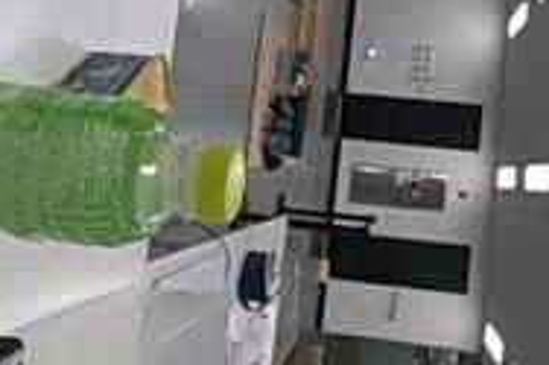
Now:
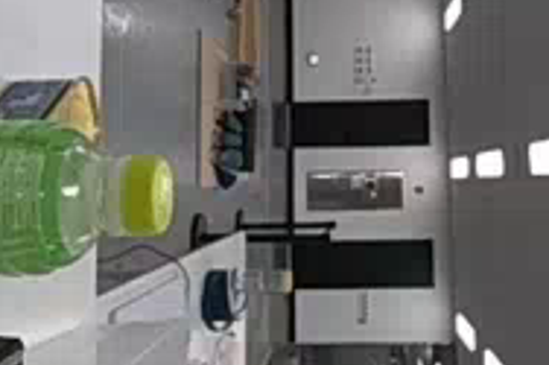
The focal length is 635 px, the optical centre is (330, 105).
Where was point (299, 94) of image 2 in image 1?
[353, 86]
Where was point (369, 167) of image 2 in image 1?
[415, 167]
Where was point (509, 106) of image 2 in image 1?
out of view
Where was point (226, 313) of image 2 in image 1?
[261, 295]
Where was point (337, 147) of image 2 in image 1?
[385, 142]
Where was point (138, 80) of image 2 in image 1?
[199, 55]
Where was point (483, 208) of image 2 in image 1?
[526, 222]
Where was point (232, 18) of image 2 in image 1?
[295, 4]
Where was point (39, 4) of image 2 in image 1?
out of view
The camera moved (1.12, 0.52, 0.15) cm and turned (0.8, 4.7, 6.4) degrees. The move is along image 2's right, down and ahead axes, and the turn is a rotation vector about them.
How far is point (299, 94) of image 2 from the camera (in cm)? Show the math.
Match in image 1: (353, 86)
Lens distortion: small
Corrected for the turn = (353, 86) rotated by (-0.8, -4.7, -6.4) degrees = (299, 95)
Parallax in y = 95 - 94 = 1 px, too small to triangulate
Depth by eye ≈ 981.1 cm
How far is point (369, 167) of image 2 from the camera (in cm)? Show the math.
Match in image 1: (415, 167)
Lens distortion: small
Corrected for the turn = (415, 167) rotated by (-0.8, -4.7, -6.4) degrees = (369, 169)
Parallax in y = 169 - 167 = 2 px, too small to triangulate
Depth by eye ≈ 977.8 cm
